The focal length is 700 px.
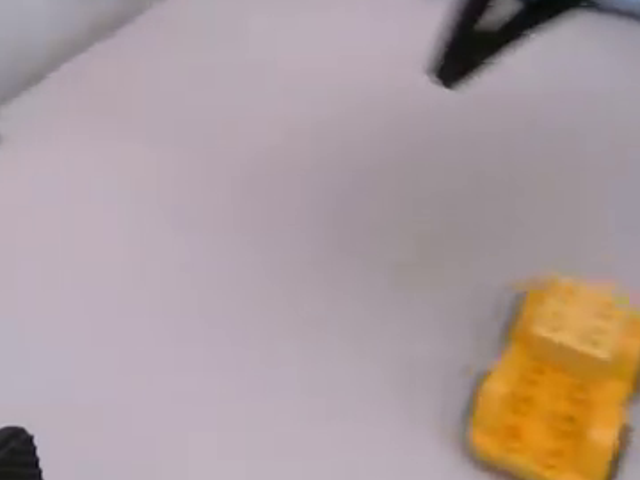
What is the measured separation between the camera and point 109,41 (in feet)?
1.88

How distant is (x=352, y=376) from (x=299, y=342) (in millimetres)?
33

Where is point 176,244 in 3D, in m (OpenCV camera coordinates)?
(-0.079, 0.002, 0.397)

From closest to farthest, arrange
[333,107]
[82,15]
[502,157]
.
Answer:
[502,157] < [333,107] < [82,15]

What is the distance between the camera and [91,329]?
0.36m

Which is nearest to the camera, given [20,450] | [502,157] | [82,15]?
[20,450]

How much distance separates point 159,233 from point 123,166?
0.240 feet

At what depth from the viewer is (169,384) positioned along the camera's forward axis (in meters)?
0.33

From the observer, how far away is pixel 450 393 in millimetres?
312

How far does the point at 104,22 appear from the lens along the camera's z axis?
0.58 m

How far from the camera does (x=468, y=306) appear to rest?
0.34 meters

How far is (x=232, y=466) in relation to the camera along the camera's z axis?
11.76 inches

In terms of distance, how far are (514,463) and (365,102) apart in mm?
281

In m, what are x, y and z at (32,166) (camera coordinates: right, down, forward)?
(-0.185, -0.048, 0.462)

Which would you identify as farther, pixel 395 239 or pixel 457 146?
pixel 457 146

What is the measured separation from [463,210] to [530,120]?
3.98 inches

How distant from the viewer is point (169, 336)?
351 millimetres

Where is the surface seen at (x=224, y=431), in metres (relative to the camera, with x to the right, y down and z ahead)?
(-0.041, 0.083, 0.311)

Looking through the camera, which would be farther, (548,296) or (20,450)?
(548,296)

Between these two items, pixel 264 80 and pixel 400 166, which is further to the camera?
pixel 264 80

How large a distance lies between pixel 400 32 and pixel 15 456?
1.639 ft

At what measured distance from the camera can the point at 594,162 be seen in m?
0.41

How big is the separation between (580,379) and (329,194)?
18.6 cm
